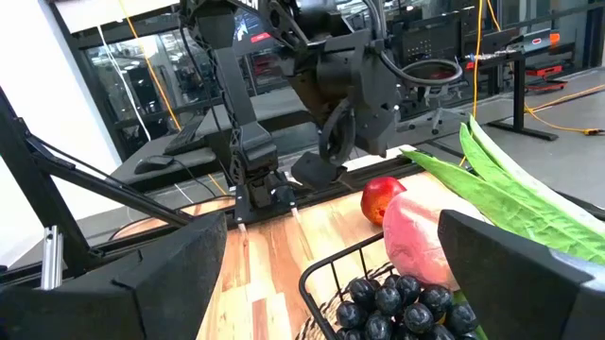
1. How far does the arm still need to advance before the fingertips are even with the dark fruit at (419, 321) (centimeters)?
roughly 4.2 centimeters
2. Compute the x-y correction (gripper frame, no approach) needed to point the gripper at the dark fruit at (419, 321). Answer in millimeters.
right by 56 millimeters and down by 93 millimeters
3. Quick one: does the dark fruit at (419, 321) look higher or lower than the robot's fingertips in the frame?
lower
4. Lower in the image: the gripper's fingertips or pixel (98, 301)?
pixel (98, 301)
